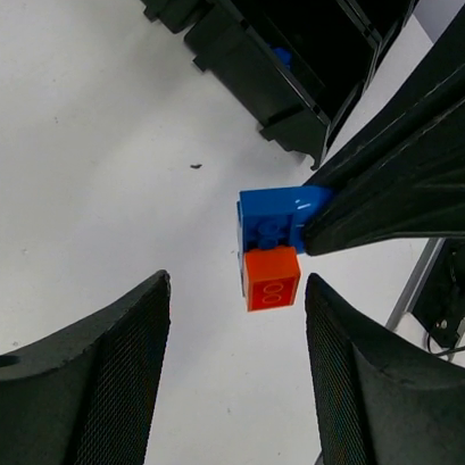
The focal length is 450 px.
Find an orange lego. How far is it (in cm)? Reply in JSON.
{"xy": [272, 274], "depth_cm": 13.1}
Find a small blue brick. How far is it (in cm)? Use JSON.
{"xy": [274, 215], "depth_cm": 12.6}
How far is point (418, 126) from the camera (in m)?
0.12
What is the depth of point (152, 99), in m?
0.38
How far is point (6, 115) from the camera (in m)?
0.32
